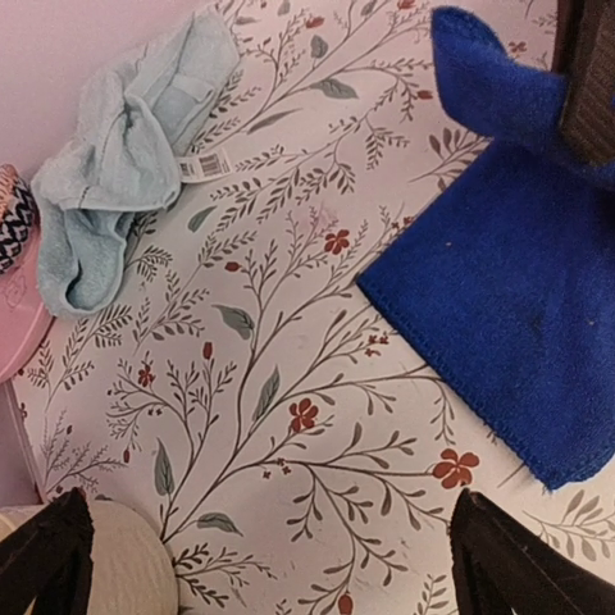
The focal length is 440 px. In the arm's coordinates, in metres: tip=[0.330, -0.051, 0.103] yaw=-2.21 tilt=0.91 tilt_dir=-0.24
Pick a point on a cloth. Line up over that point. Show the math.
Cloth: pixel (534, 285)
Going straight down, the gripper lands at: (373, 492)
Gap right in the image ~ 0.083 m
Gap up in the image ~ 0.081 m
Image right, in the arm's axes = (cos(yaw), sin(yaw)) = (cos(-2.21), sin(-2.21)) = (-0.597, -0.803)
Image up, in the arm's axes = (-sin(yaw), cos(yaw)) = (0.803, -0.597)
Move = gap right * image right + gap up * image up = 0.083 * (-0.597, -0.803) + 0.081 * (0.803, -0.597) = (0.015, -0.115) m
Target = tip + move = (0.330, -0.051) + (0.015, -0.115) = (0.345, -0.166) m
Distance to move = sqrt(0.015**2 + (-0.115)**2) = 0.116 m
Lined up to begin with (within 0.02 m)? 0.116 >= 0.02, so no
